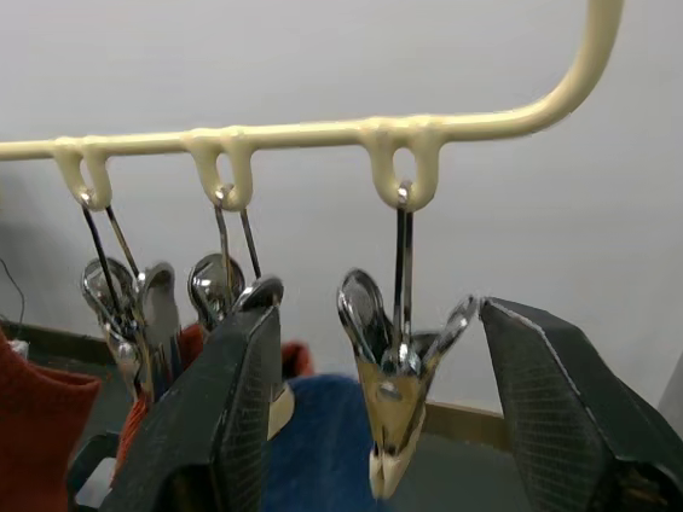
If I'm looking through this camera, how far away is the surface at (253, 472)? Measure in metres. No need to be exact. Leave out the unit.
0.07
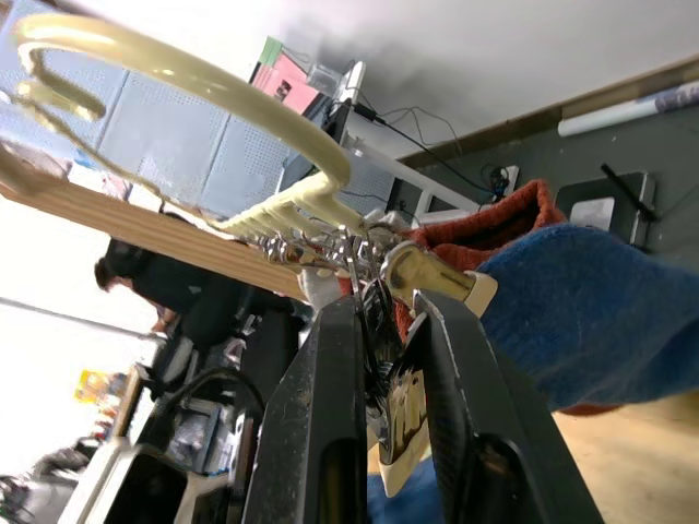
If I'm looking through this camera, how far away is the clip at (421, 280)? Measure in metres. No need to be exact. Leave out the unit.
0.11
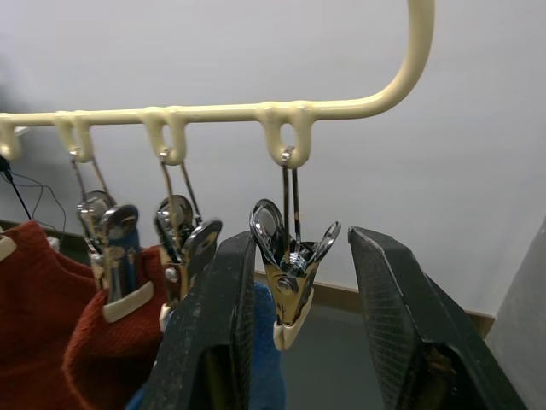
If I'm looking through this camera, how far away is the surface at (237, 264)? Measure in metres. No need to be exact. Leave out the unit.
0.08
